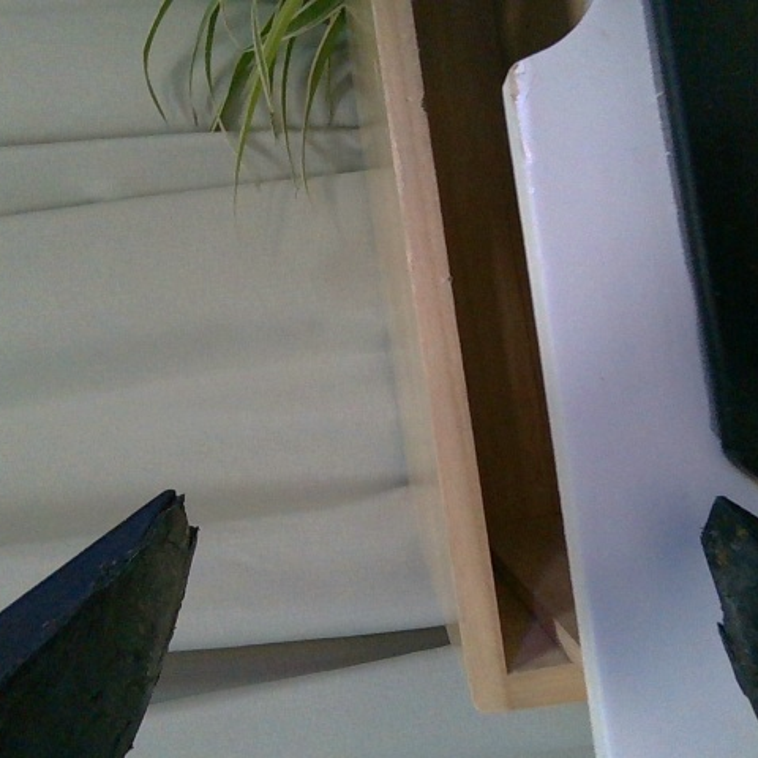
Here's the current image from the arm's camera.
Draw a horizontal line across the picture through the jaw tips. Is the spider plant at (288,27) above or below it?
above
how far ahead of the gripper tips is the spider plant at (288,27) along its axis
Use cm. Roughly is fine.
38
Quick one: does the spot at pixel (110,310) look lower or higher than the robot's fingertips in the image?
higher
